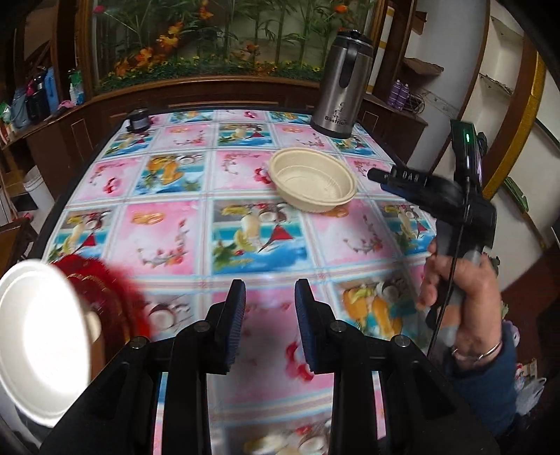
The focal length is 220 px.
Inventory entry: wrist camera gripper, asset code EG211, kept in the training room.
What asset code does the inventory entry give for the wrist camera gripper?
The asset code given is EG211.
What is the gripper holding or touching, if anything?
Nothing that can be seen
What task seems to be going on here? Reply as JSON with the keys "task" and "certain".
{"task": "moving the gripper over a table with bowl-like containers on it, perhaps to pick one up or move it", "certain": false}
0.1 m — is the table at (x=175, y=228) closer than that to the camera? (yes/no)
no
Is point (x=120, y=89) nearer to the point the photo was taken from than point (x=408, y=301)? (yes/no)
no
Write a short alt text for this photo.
Hand-held gripper above a colourful patterned tablecloth
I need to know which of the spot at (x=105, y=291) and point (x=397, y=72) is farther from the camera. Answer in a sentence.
Of the spot at (x=105, y=291) and point (x=397, y=72), the one with the larger depth is point (x=397, y=72).
